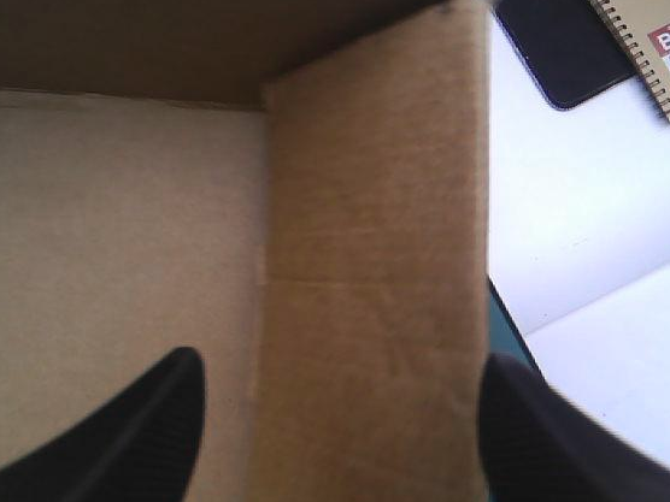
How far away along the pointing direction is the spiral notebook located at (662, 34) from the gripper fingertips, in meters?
0.293 m.

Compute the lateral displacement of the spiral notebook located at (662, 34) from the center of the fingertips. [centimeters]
Right 20.2 cm.

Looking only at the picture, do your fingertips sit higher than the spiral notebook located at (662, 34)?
No.

